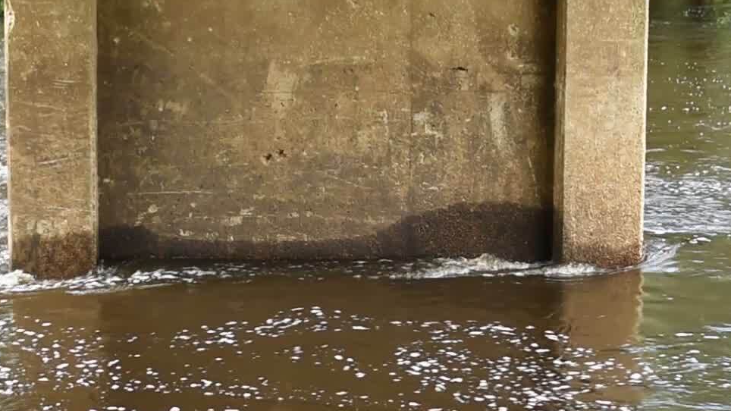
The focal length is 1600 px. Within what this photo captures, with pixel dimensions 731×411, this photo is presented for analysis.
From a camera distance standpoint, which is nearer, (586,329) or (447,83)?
(586,329)

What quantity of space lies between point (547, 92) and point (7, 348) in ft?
12.9

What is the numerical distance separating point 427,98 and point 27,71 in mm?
2522

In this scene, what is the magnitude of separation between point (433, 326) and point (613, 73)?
219 centimetres

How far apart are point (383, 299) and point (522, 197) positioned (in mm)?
1554

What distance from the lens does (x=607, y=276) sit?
32.8 feet

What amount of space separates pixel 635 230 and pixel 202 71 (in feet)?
9.59

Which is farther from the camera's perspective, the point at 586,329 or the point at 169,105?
the point at 169,105

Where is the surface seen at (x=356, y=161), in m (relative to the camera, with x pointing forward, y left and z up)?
(10.35, 0.06, 0.29)

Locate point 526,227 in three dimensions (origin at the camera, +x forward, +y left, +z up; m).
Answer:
(10.45, -1.05, -0.15)

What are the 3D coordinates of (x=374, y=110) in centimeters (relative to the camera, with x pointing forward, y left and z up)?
(1033, -6, 61)

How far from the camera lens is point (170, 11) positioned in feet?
33.3

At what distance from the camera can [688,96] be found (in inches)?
817

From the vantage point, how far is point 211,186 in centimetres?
1033

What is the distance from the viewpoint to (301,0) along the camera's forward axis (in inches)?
403

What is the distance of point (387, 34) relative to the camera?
1027 centimetres

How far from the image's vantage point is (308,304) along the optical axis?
9.23 m

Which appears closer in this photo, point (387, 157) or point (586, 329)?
point (586, 329)

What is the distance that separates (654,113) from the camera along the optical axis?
1900 cm

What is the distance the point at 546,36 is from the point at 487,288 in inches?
68.4

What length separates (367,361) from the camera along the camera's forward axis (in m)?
8.01
